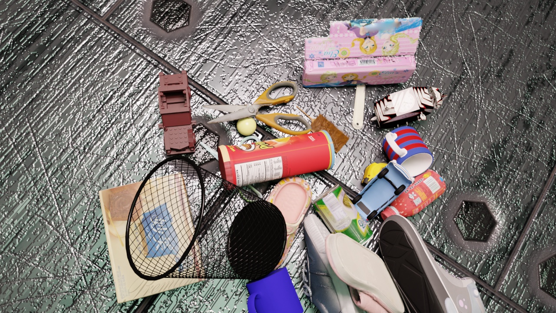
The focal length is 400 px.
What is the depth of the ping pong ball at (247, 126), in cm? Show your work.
Opposite edges: (236, 126), (256, 126)
Physical size across the view ≈ 4.1 cm
Size in pixels = 256 − 236 = 20 px
Distance from the camera = focal length × physical size / size in pixels = 400 × 4.1 / 20 = 82.0 cm
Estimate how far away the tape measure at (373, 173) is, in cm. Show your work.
Opposite edges: (362, 185), (386, 162)
Physical size across the view ≈ 6.7 cm
Size in pixels = √((386 − 362)² + (185 − 162)²) = 33 px
Distance from the camera = focal length × physical size / size in pixels = 400 × 6.7 / 33 = 81.2 cm
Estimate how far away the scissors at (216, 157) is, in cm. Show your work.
Opposite edges: (199, 141), (262, 197)
Physical size across the view ≈ 17.1 cm
Size in pixels = √((262 − 199)² + (197 − 141)²) = 84 px
Distance from the camera = focal length × physical size / size in pixels = 400 × 17.1 / 84 = 81.4 cm
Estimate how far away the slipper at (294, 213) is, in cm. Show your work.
Opposite edges: (310, 188), (274, 268)
Physical size across the view ≈ 16.7 cm
Size in pixels = √((310 − 274)² + (268 − 188)²) = 88 px
Distance from the camera = focal length × physical size / size in pixels = 400 × 16.7 / 88 = 75.9 cm
